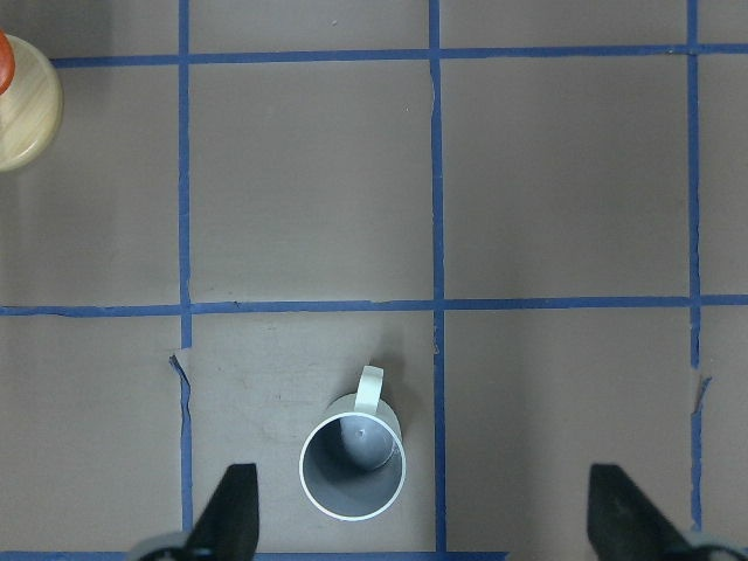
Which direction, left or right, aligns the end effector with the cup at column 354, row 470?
left

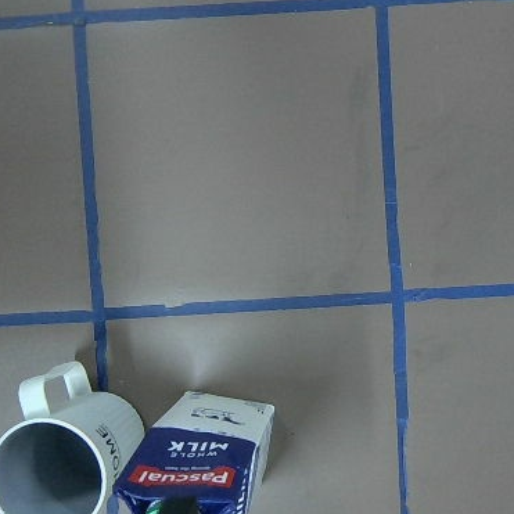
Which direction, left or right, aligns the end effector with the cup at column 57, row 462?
left

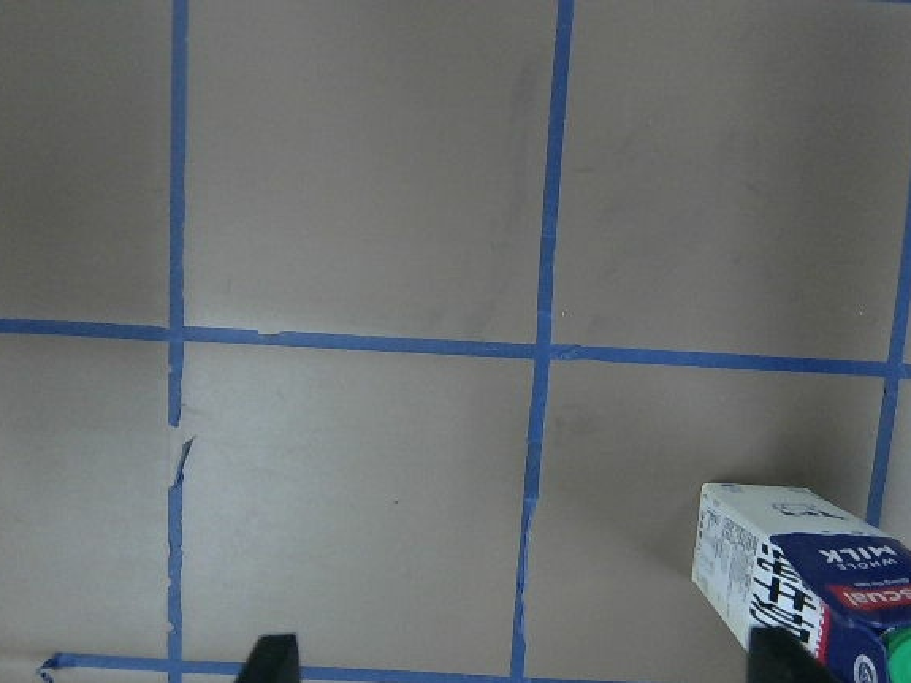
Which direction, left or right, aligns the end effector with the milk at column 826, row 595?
right

